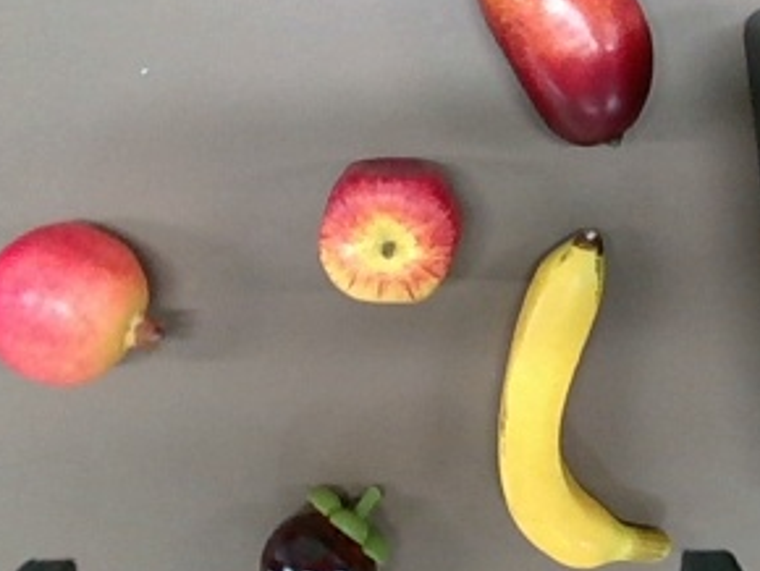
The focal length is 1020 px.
In image pixels, stepping by dx = x of the banana minus x of the apple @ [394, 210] moves you which way, right or left?

right

Laying a cloth over one half of the frame, left or right, which half leaves the oblong red-yellow fruit @ [562, 11] uncovered?

left

Setting something down next to the banana but not between the banana and the apple, which side of the banana should it go, left or right?

right

